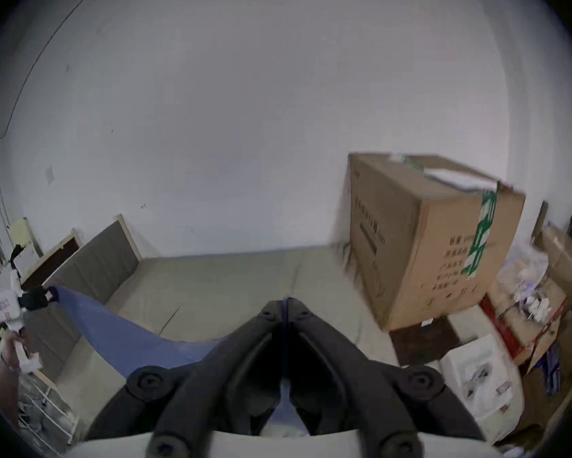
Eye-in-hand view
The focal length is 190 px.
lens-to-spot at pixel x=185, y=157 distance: 884 millimeters.
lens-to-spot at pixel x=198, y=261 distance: 1113 millimeters.
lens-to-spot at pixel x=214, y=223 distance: 1074 millimeters.
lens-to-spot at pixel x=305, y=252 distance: 1076 millimeters.
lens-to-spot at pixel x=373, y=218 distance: 666 millimeters.
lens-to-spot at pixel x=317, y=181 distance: 946 millimeters.
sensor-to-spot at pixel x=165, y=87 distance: 687 millimeters.
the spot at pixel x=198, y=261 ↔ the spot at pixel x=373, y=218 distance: 1008 millimeters.
